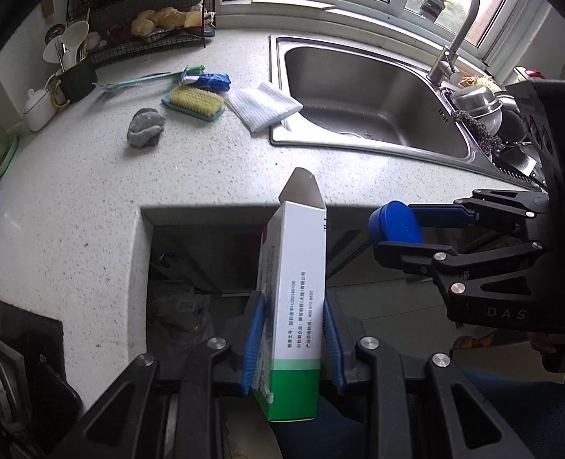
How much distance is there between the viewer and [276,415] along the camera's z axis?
81 millimetres

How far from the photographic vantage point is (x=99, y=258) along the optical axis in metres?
0.206

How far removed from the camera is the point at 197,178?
258 millimetres

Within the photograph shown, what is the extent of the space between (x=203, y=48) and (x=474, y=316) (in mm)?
605

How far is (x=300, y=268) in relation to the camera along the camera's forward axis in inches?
4.34

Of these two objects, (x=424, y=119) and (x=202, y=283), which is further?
(x=202, y=283)

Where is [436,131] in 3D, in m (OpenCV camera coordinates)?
(0.386, -0.250, 0.480)

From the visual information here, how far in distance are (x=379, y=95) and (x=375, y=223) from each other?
2.031 feet

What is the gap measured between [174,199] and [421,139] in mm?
618

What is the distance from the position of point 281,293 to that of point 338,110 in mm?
663

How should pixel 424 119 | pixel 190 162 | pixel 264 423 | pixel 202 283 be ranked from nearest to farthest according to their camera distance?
1. pixel 190 162
2. pixel 424 119
3. pixel 202 283
4. pixel 264 423

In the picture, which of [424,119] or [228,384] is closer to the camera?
[228,384]

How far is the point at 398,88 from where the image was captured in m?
0.539

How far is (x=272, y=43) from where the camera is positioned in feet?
1.383

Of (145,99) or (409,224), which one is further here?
(145,99)

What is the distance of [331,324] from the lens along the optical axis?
90 millimetres

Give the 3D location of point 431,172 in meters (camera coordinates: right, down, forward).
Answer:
(0.226, -0.089, 0.309)

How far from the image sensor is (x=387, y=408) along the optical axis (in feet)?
0.147

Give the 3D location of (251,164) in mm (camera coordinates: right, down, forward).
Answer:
(-36, -75, 272)

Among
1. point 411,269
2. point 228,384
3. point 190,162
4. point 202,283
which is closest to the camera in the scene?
point 228,384

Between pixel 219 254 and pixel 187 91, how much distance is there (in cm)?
28.3

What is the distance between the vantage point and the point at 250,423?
74.9cm

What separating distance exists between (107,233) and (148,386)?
0.760 feet
